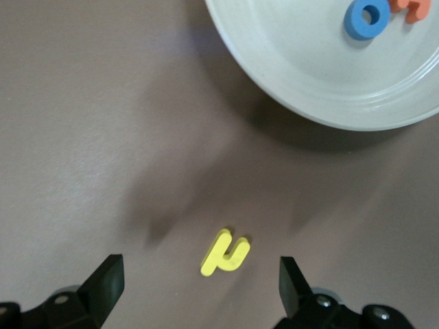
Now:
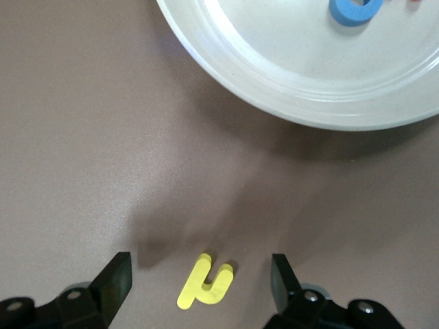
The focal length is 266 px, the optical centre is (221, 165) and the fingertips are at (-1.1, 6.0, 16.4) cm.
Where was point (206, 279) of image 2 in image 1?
[227, 250]
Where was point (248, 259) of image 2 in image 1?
[261, 234]
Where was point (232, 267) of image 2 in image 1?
[248, 240]
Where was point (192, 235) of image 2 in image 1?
[214, 213]
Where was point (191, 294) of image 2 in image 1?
[213, 263]
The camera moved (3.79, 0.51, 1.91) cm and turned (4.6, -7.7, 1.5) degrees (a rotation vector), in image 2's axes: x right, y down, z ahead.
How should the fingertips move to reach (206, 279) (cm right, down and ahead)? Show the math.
In image 1: (227, 250)
Lens distortion: small
Corrected for the turn = (227, 250) rotated by (-4.6, 7.7, -1.5) degrees = (266, 275)
Shift in x = 266 - 206 = 60 px
Pixels from centre = 266 - 221 = 45 px
Depth = (focal length · move right - pixels from centre · move ahead) / shift = (266 · 3.79 - 45 · 1.91) / 60 = (1008.14 - 85.95) / 60 = 922.19 / 60 = 15.4 cm
Right of the camera = (x - centre x) · depth / focal length = (206 - 221) · 15.4 / 266 = -0.9 cm
Down from the camera = (y - centre y) · depth / focal length = (279 - 165) · 15.4 / 266 = 6.6 cm
Offset = (right, down, depth) - fingertips = (-0.9, 6.6, 15.4) - (-1.1, 6.0, 16.4) = (0.2, 0.6, -1.0) cm
Is that point where the fingertips would close? yes
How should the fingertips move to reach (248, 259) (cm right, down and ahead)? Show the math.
In image 1: (261, 234)
Lens distortion: small
Corrected for the turn = (261, 234) rotated by (-4.6, 7.7, -1.5) degrees = (302, 258)
Shift in x = 302 - 248 = 54 px
Pixels from centre = 302 - 221 = 81 px
Depth = (focal length · move right - pixels from centre · move ahead) / shift = (266 · 3.79 - 81 · 1.91) / 54 = (1008.14 - 154.71) / 54 = 853.43 / 54 = 15.8 cm
Right of the camera = (x - centre x) · depth / focal length = (248 - 221) · 15.8 / 266 = 1.6 cm
Down from the camera = (y - centre y) · depth / focal length = (259 - 165) · 15.8 / 266 = 5.6 cm
Offset = (right, down, depth) - fingertips = (1.6, 5.6, 15.8) - (-1.1, 6.0, 16.4) = (2.7, -0.4, -0.6) cm
Is that point where the fingertips would close? maybe
